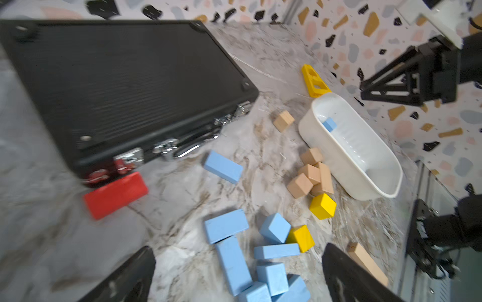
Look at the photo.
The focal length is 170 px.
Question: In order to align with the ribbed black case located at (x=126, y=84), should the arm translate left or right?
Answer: Left.

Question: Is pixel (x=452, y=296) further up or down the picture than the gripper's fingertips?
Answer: Down.

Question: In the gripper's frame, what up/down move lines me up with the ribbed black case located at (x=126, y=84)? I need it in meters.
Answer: 0.067 meters up.

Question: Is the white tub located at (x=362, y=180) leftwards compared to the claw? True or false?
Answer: False.

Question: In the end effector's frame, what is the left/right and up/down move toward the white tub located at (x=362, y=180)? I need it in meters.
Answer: 0.246 meters right, 0.103 meters down.

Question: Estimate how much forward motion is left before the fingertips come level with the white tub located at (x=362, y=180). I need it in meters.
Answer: Approximately 0.217 meters.

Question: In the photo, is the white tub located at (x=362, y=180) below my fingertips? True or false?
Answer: False.

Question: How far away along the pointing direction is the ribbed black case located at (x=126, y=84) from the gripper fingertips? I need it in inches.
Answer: Approximately 6.8 inches.

